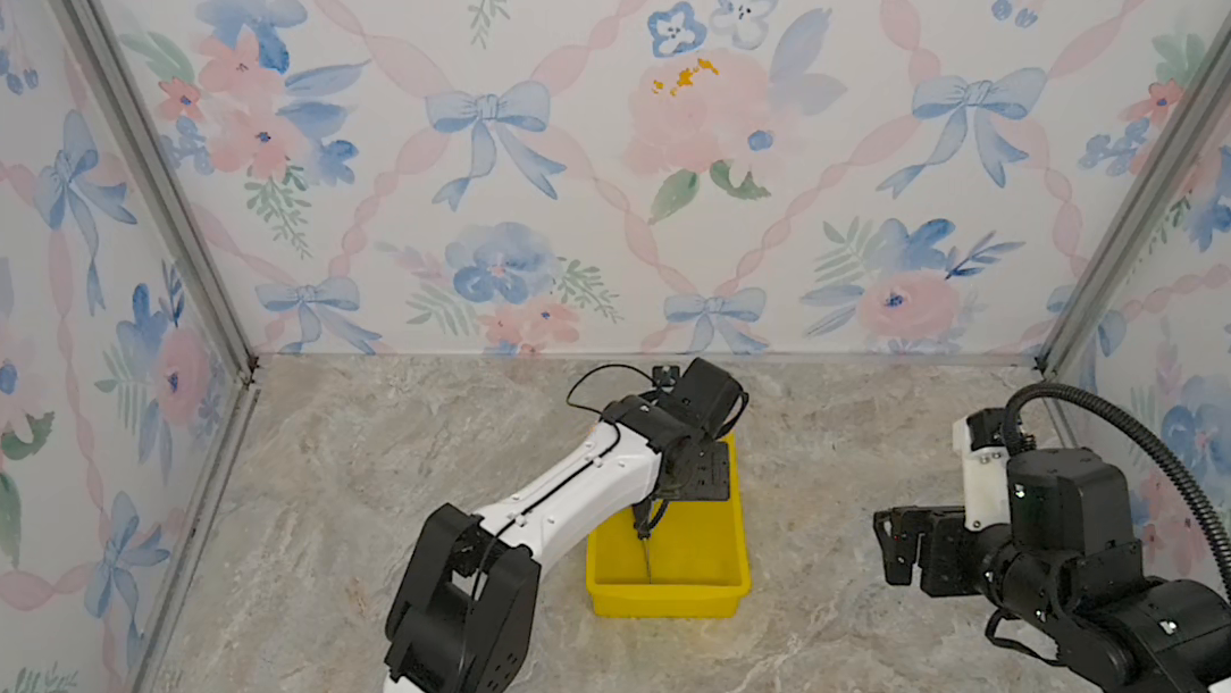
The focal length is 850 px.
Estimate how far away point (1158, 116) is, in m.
0.97
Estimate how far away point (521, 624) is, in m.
0.60
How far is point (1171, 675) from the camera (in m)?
0.47
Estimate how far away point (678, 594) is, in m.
0.93
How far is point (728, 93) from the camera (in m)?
0.95
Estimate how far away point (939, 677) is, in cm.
92.9
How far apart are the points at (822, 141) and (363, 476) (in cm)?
70.1
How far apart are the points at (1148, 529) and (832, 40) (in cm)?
71.1
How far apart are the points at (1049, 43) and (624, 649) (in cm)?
80.2
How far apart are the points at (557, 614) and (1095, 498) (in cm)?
59.6
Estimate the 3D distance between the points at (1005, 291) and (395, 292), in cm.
84.1
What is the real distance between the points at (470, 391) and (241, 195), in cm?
37.8
